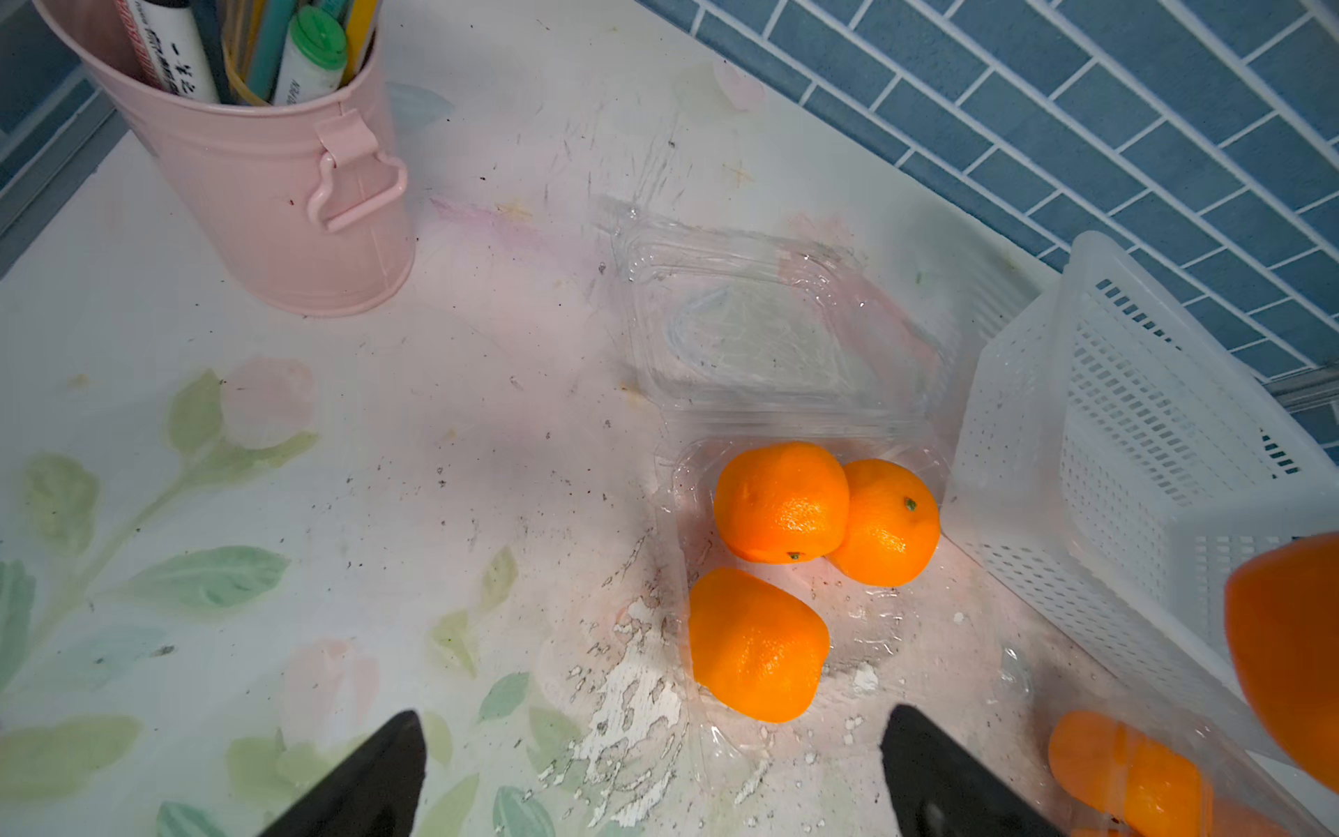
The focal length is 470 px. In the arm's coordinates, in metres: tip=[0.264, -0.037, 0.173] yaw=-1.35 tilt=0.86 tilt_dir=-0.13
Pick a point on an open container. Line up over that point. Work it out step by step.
Open container: pixel (760, 340)
Going straight down, the gripper lands at: (534, 653)
Error right in the picture ≈ 0.149 m
Error up in the picture ≈ 0.200 m
Picture right, in the arm's axes = (cos(yaw), sin(yaw)) = (cos(-1.35), sin(-1.35)) = (0.219, -0.976)
Picture up, in the arm's axes = (-sin(yaw), cos(yaw)) = (0.976, 0.219)
Move = error right × picture right + error up × picture up = 0.149 × (0.219, -0.976) + 0.200 × (0.976, 0.219) = (0.228, -0.102) m
New position = tip + move = (0.264, -0.037) + (0.228, -0.102) = (0.492, -0.139) m
Length of the move = √(0.228² + (-0.102)²) = 0.250 m
Lined up to begin with (within 0.02 m)? 0.250 ≥ 0.02, so no
